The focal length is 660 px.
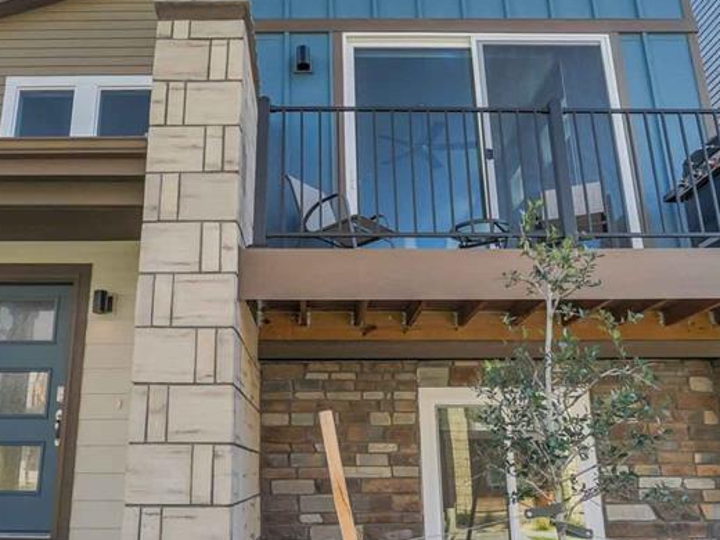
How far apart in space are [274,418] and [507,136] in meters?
2.56

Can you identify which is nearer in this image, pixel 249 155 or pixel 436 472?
pixel 249 155

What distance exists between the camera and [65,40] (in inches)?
205

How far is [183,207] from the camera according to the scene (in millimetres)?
3139

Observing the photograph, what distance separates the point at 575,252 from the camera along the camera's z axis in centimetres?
291

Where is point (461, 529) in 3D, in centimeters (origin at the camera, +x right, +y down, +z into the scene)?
(62, 164, 434)

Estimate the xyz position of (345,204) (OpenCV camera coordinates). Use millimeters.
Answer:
(-110, -440, 4339)

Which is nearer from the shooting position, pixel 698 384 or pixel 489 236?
pixel 489 236

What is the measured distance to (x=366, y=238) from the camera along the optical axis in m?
3.46

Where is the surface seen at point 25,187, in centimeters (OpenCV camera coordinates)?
(-193, -48, 358)

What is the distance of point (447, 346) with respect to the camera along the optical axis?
13.8 ft

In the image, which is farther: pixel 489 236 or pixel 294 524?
pixel 294 524

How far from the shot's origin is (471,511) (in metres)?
4.36

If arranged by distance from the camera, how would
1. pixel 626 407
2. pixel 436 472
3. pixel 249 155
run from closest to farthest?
pixel 626 407
pixel 249 155
pixel 436 472

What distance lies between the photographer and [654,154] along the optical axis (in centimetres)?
477

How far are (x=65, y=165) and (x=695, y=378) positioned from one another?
13.9 feet

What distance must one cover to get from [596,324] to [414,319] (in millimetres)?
1150

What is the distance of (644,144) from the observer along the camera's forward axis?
15.6 feet

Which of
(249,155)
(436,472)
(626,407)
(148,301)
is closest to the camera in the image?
(626,407)

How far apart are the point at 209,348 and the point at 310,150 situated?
2.09 m

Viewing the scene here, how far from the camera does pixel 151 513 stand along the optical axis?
9.09 ft

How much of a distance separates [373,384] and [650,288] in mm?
1790

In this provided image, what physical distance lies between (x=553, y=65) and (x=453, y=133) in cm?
93
